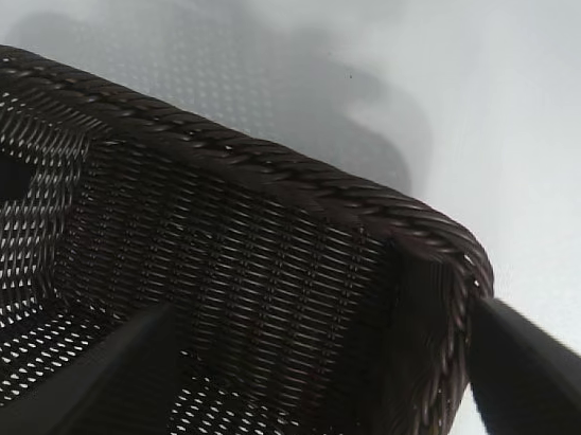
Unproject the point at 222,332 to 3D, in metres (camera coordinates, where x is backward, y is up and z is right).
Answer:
(-0.352, -0.074, -0.043)

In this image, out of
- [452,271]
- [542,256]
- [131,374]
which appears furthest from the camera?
[542,256]

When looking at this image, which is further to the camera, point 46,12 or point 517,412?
point 46,12

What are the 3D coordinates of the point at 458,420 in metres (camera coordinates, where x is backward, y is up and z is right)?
(-0.327, -0.122, 0.101)

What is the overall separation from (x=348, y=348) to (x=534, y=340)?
244 millimetres

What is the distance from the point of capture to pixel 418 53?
0.33 m

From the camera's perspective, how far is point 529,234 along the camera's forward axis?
0.32 meters

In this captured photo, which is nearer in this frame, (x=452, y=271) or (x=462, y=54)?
(x=452, y=271)

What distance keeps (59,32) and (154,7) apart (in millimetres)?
71

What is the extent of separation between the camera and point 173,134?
25.1cm

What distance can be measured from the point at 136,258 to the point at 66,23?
0.566 feet

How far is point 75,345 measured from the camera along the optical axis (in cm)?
35.7

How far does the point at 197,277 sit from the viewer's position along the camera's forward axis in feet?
1.17

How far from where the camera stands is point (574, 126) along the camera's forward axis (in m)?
0.31

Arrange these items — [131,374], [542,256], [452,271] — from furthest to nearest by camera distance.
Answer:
[542,256] > [452,271] > [131,374]

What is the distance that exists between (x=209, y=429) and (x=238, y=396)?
1.17 inches

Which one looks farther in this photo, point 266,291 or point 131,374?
point 266,291

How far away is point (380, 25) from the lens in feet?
1.10

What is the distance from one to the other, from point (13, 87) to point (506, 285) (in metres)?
0.29

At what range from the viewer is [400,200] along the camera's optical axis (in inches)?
8.96

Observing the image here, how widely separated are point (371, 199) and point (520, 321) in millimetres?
128

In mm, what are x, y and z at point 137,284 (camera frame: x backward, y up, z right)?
(-367, -44, -101)

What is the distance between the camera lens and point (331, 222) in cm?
33.3
